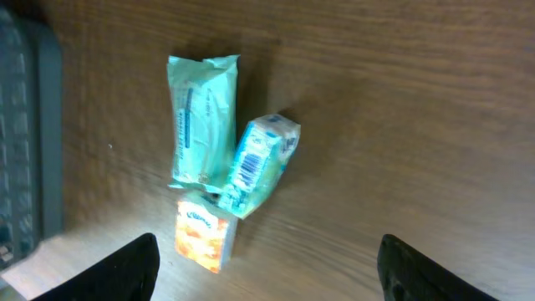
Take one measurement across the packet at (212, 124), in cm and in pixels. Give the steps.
Physical span: about 4.9 cm
Endpoints: (175, 124), (234, 124)
Span in the image = 234 - 175 = 59 px
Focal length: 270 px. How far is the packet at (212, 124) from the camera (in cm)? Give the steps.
Depth = focal length * physical span / span in the image = 270 * 4.9 / 59 = 22.4 cm
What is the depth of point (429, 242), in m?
0.20
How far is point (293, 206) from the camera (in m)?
0.24
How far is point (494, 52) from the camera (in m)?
0.16
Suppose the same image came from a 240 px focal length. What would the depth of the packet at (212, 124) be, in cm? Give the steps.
Depth = focal length * physical span / span in the image = 240 * 4.9 / 59 = 19.9 cm
